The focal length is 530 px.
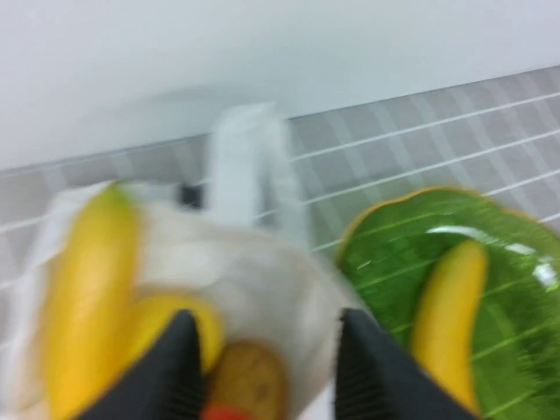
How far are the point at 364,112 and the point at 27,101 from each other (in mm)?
302

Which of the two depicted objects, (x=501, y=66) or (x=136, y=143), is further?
(x=501, y=66)

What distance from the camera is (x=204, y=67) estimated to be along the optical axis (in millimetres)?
348

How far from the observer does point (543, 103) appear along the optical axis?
607 millimetres

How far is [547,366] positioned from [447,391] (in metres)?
0.390

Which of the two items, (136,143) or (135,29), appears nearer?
(135,29)

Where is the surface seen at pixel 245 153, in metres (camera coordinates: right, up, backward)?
(-0.028, 0.046, -0.428)

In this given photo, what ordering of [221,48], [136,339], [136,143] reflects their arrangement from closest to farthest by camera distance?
[136,339]
[221,48]
[136,143]

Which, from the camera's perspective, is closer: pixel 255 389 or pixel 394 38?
pixel 255 389

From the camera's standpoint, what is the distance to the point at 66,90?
1.043 ft

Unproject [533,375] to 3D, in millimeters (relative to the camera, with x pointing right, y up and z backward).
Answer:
(195, -128, -414)

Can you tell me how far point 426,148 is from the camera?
0.511 m

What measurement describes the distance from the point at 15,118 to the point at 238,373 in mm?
208

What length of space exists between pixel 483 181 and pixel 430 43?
0.150 meters

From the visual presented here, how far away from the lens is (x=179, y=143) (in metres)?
0.417

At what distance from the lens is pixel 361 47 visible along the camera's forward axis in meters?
0.405

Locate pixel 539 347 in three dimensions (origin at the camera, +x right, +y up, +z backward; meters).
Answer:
(0.203, -0.108, -0.421)

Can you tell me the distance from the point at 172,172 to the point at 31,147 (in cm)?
9.9

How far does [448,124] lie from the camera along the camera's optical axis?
1.763 feet

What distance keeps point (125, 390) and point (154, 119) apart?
0.325m

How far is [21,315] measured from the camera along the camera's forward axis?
32.1cm

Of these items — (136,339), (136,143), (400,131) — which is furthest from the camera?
(400,131)

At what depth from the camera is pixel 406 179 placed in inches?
19.08
